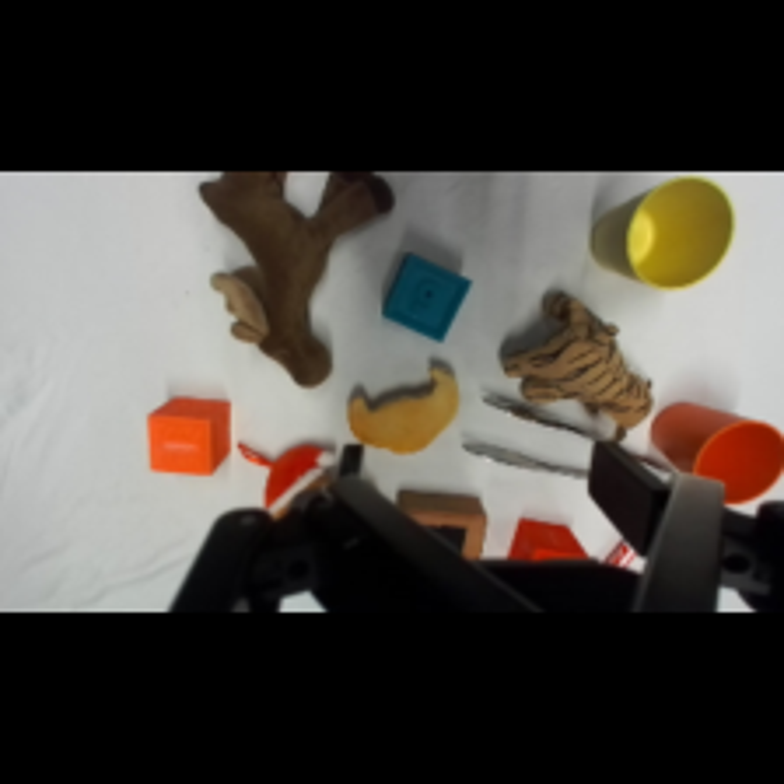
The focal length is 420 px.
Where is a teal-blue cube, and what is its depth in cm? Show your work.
Position in the image: (425, 299)
Edges: (396, 283), (456, 313)
Span in the image = √((456 − 396)² + (313 − 283)²) = 67 px
True span ≈ 5.5 cm
Distance = focal length × true span ÷ span in the image = 420 × 5.5 ÷ 67 = 34.5 cm
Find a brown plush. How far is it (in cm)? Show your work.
Position in the image: (271, 299)
Edges: (297, 211), (297, 379)
Span in the image = 379 − 211 = 168 px
True span ≈ 13.6 cm
Distance = focal length × true span ÷ span in the image = 420 × 13.6 ÷ 168 = 34.0 cm
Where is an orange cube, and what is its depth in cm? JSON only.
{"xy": [187, 435], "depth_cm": 37.7}
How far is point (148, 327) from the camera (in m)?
0.400
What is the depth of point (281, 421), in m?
0.431
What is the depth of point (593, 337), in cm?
34.2
